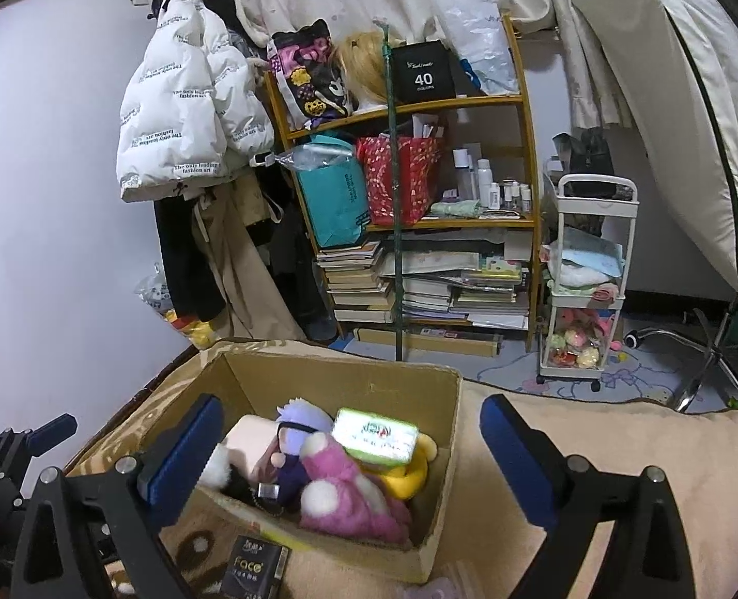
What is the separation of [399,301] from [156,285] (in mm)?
866

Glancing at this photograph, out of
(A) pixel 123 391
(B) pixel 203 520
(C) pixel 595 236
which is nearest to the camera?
(B) pixel 203 520

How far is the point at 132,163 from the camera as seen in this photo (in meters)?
0.547

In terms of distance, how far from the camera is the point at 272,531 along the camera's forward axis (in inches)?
6.98

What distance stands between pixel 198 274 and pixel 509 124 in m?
1.121

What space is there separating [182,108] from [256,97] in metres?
0.232

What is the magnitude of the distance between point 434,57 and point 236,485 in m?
0.901

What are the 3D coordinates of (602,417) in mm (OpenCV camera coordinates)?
(261, 128, 266)

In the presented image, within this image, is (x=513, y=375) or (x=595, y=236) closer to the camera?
(x=595, y=236)

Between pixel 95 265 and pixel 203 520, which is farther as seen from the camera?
pixel 95 265

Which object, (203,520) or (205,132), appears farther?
(205,132)

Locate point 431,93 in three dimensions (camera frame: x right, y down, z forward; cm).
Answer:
(16.2, -51.6, 67.1)

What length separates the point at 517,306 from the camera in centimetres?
90.5

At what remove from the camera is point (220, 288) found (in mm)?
1024

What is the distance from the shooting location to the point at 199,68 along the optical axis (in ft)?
1.921

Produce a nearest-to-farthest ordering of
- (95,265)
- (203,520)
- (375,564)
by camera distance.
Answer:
1. (375,564)
2. (203,520)
3. (95,265)

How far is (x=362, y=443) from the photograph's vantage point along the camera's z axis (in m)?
0.183

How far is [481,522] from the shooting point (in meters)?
0.212

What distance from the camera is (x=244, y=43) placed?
29.70 inches

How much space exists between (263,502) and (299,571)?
7.6 centimetres

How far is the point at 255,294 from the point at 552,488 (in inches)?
43.52

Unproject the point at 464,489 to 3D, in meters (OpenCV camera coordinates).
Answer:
(0.089, 0.172, 0.245)

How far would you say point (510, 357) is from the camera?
37.23 inches
